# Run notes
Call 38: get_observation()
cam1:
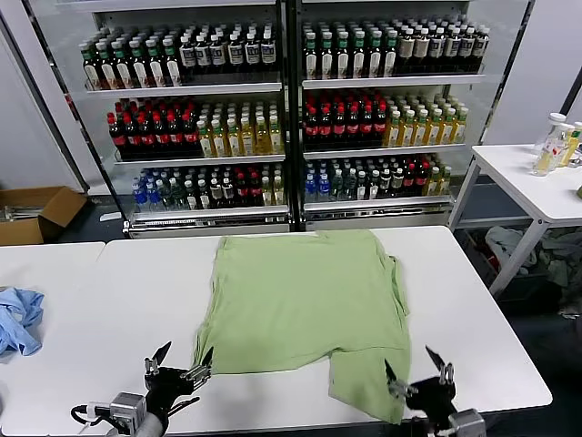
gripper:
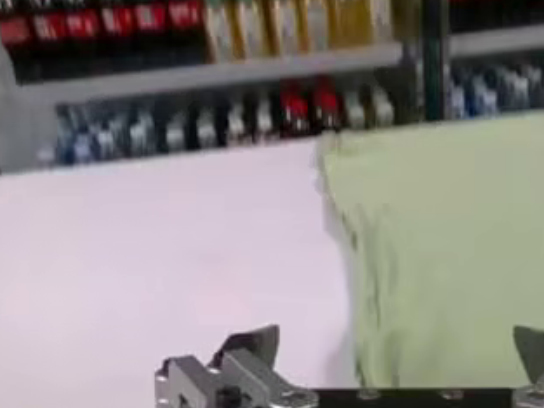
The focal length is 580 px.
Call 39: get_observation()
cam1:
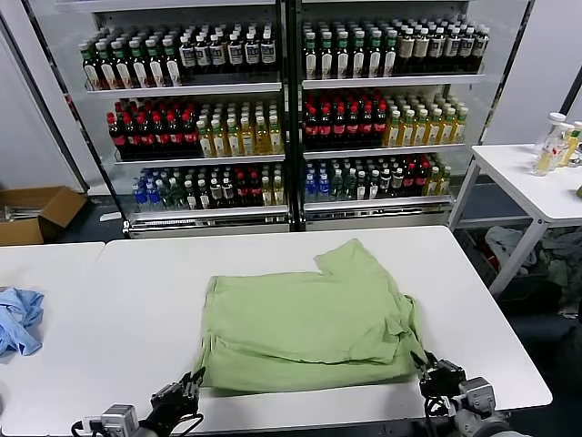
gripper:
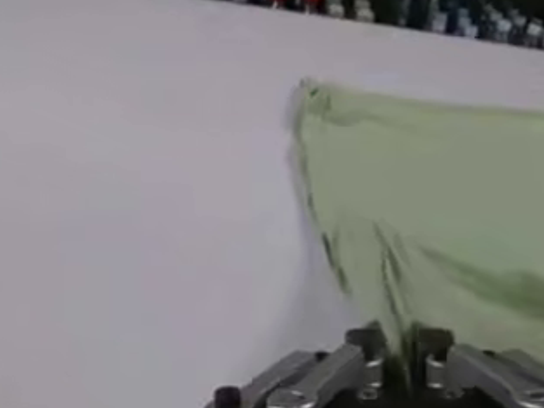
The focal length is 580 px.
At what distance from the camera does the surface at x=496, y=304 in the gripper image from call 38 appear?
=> The surface at x=496, y=304 in the gripper image from call 38 sits about 1.2 feet away.
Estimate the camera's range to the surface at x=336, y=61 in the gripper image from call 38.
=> 4.3 feet or so.
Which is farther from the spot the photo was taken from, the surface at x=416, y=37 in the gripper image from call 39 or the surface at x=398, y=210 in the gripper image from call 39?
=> The surface at x=416, y=37 in the gripper image from call 39, by depth.
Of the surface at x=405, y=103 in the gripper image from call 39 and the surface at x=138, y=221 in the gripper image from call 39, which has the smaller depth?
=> The nearer one is the surface at x=138, y=221 in the gripper image from call 39.
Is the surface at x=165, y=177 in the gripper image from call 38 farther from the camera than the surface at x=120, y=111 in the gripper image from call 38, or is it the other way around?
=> The surface at x=120, y=111 in the gripper image from call 38 sits farther back.
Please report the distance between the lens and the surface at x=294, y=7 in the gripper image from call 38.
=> Looks like 4.2 feet.
